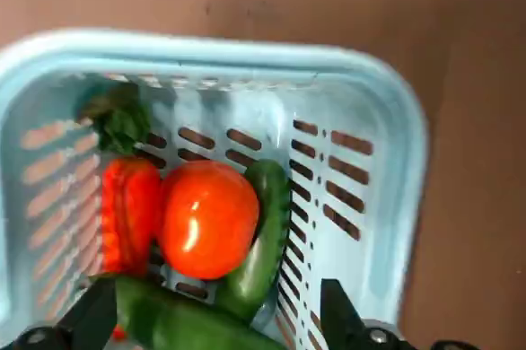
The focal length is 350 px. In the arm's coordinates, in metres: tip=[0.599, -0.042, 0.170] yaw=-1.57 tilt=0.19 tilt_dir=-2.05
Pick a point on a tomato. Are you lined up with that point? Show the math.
Tomato: pixel (209, 219)
Where the gripper would land: (206, 214)
Error right in the picture ≈ 0.002 m
Error up in the picture ≈ -0.004 m
Picture right, in the arm's axes = (cos(yaw), sin(yaw)) = (cos(-1.57), sin(-1.57)) = (0.001, -1.000)
Picture up, in the arm's axes = (-sin(yaw), cos(yaw)) = (1.000, 0.001)
Move = error right × picture right + error up × picture up = 0.002 × (0.001, -1.000) + (-0.004) × (1.000, 0.001) = (-0.004, -0.002) m
New position = tip + move = (0.599, -0.042) + (-0.004, -0.002) = (0.595, -0.044) m
Distance to move = √((-0.004)² + (-0.002)²) = 0.004 m
Lined up (within 0.02 m)? 0.004 < 0.02, so yes
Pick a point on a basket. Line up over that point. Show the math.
Basket: pixel (382, 214)
Where the gripper would land: (206, 214)
Error right in the picture ≈ 0.087 m
Error up in the picture ≈ 0.020 m
Picture right, in the arm's axes = (cos(yaw), sin(yaw)) = (cos(-1.57), sin(-1.57)) = (0.001, -1.000)
Picture up, in the arm's axes = (-sin(yaw), cos(yaw)) = (1.000, 0.001)
Move = error right × picture right + error up × picture up = 0.087 × (0.001, -1.000) + 0.020 × (1.000, 0.001) = (0.020, -0.087) m
New position = tip + move = (0.599, -0.042) + (0.020, -0.087) = (0.619, -0.129) m
Distance to move = √(0.020² + (-0.087)²) = 0.089 m
Lined up already (within 0.02 m)? 0.089 ≥ 0.02, so no
